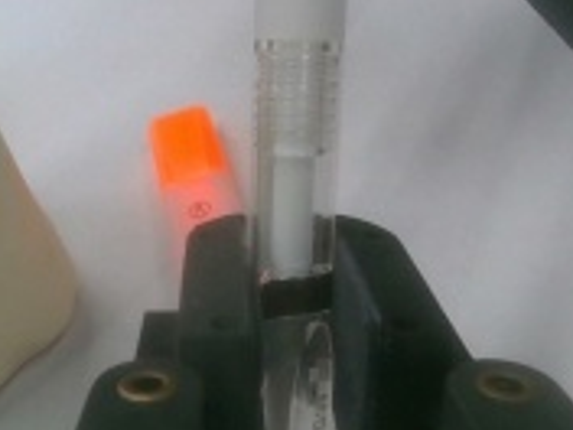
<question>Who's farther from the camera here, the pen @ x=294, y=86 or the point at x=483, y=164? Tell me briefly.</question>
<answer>Probably the point at x=483, y=164.</answer>
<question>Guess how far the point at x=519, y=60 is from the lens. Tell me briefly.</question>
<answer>269 mm.</answer>
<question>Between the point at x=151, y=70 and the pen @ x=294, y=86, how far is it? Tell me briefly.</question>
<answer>Approximately 233 mm.</answer>
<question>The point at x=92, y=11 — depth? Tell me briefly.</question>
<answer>Roughly 356 mm.</answer>
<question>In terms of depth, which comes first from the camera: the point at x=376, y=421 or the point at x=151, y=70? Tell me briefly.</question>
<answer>The point at x=376, y=421, by the look of it.</answer>
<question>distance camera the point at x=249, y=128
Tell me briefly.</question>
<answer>267 mm or so.</answer>
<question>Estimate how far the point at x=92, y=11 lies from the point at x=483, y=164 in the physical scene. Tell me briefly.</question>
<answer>Roughly 221 mm in a straight line.</answer>
